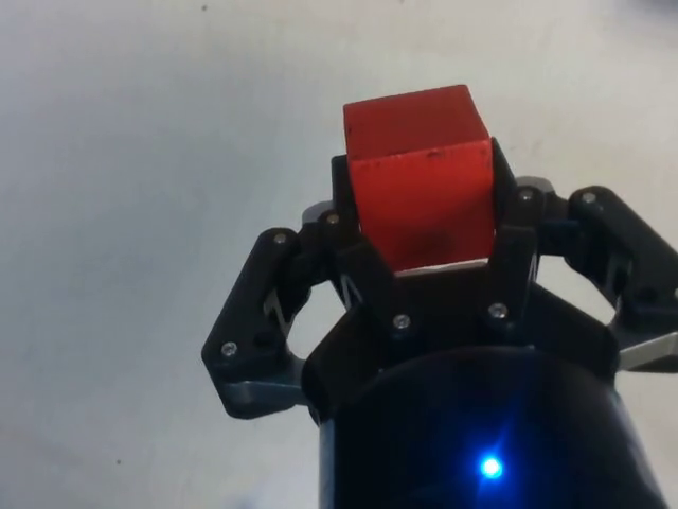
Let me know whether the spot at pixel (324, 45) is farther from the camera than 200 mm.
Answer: yes
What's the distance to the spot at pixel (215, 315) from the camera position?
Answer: about 504 mm
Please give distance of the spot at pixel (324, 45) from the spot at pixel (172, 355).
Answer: about 277 mm
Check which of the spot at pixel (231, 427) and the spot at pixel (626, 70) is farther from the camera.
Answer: the spot at pixel (231, 427)
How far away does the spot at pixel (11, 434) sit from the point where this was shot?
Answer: about 561 mm
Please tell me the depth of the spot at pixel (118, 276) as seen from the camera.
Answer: about 476 mm
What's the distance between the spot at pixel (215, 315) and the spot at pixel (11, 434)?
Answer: about 222 mm
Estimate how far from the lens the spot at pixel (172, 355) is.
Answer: about 524 mm
